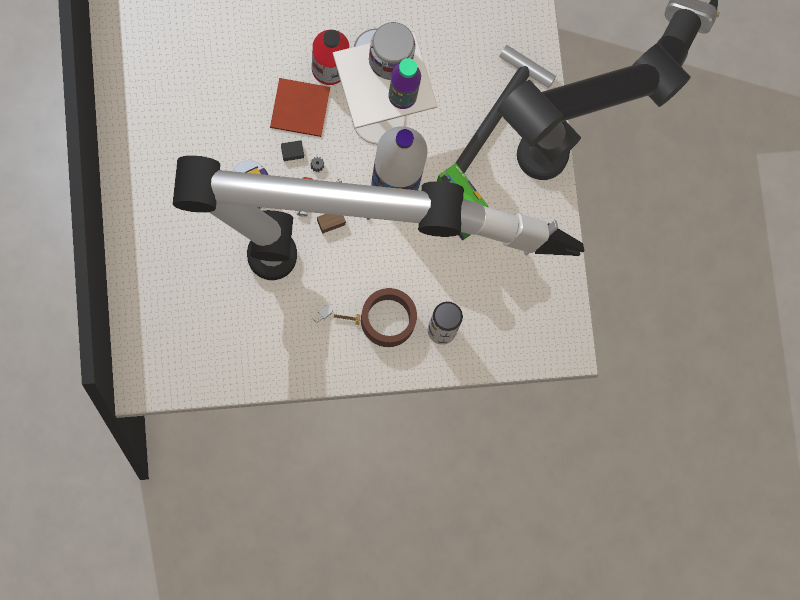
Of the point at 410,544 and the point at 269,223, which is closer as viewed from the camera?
the point at 269,223

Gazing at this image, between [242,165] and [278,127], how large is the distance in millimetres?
154

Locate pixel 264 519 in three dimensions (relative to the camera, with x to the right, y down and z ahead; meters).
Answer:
(-0.301, 0.487, 4.311)

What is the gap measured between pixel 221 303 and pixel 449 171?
0.48 m

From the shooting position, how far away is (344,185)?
3.12 metres

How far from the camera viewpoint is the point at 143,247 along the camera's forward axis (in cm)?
353.1

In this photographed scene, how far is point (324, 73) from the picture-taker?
3.56m

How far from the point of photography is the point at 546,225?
10.631 ft

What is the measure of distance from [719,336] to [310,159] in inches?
51.24

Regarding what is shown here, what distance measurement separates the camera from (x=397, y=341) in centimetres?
347.6

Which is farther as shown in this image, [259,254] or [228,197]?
[259,254]

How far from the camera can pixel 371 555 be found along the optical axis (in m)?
4.31

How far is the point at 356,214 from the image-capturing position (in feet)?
10.24

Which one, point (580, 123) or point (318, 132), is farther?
point (580, 123)

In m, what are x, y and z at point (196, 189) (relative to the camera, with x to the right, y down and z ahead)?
(-0.321, -0.174, 3.058)

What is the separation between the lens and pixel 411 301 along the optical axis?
3.49m

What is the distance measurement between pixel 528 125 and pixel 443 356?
1.975 feet

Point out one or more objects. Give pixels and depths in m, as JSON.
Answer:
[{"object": "bottle", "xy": [326, 57], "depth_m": 3.492}]
